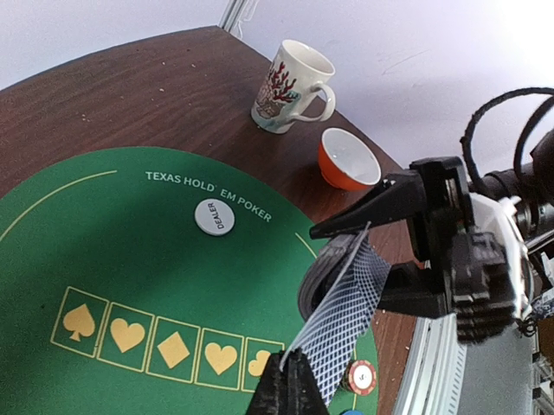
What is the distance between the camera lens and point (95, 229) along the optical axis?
9.92 inches

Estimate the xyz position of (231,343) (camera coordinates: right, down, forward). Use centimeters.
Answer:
(-5.2, 12.4, 26.2)

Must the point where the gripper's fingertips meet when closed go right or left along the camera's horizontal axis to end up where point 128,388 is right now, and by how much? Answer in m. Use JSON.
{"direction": "left", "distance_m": 0.135}

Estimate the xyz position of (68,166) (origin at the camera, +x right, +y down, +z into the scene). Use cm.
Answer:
(-24.7, -5.7, 26.7)

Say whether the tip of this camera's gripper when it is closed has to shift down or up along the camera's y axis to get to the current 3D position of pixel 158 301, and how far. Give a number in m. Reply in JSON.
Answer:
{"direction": "down", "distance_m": 0.028}

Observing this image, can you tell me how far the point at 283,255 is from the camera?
0.349m

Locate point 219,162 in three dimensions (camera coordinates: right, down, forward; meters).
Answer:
(-0.088, -0.073, 0.379)

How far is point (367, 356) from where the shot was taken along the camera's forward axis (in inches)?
12.76

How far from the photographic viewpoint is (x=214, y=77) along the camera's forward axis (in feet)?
1.598

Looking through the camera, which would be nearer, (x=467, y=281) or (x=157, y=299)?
(x=467, y=281)

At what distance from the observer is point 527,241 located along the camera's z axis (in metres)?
0.151

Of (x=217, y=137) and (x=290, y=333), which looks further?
(x=217, y=137)

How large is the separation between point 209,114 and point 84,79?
213 mm

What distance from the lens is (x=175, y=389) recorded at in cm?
21.3

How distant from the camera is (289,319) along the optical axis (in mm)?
307

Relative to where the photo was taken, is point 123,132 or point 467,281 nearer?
point 467,281

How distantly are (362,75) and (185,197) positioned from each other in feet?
1.690

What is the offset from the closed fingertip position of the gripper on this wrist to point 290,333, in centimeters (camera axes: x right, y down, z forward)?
(0.5, 7.4, 20.5)

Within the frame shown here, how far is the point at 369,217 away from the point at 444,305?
0.244ft

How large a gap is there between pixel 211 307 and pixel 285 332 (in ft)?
0.274

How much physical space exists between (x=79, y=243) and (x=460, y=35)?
2.406ft

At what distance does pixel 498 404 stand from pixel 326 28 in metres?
0.896

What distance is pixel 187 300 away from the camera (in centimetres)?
26.5

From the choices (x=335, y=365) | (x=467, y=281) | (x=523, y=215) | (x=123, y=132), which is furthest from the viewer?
(x=123, y=132)

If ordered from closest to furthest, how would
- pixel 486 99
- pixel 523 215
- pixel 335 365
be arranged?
pixel 335 365 → pixel 523 215 → pixel 486 99

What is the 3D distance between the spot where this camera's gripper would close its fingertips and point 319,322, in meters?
0.028

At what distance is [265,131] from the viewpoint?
46.6 cm
